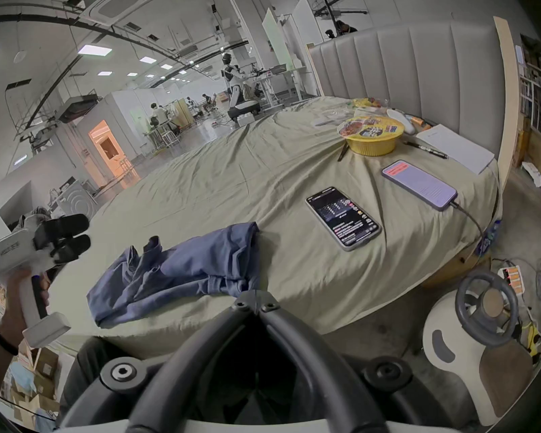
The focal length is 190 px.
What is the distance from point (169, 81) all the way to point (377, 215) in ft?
26.70

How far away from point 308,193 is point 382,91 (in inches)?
24.87

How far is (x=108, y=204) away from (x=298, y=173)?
1379 millimetres

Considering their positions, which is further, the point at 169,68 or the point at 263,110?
the point at 169,68

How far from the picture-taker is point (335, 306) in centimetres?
27.2

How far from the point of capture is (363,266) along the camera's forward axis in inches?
9.97

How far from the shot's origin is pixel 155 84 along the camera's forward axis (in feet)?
17.19

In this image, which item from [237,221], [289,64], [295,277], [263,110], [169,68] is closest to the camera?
[295,277]

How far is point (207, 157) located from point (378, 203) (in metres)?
0.78

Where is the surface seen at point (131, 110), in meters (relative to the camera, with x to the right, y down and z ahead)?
(-5.144, -3.976, 5.168)

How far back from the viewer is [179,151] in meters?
4.05

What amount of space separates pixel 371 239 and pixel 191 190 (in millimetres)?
569

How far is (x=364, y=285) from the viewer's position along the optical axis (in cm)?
26.0

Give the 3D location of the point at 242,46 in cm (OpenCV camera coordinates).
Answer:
(-84.8, -604.7, 497.9)

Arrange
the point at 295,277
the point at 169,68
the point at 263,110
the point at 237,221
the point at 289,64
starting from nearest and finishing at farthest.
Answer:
the point at 295,277, the point at 237,221, the point at 289,64, the point at 263,110, the point at 169,68

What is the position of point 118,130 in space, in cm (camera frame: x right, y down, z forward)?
(-549.6, -312.5, 500.7)

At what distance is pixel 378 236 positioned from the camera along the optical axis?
26.8 centimetres

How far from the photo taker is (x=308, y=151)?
550 mm

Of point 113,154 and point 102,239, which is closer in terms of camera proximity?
point 102,239

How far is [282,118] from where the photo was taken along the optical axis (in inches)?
37.09

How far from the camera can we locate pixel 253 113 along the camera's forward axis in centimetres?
356.7

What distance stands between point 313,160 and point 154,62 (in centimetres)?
819.9
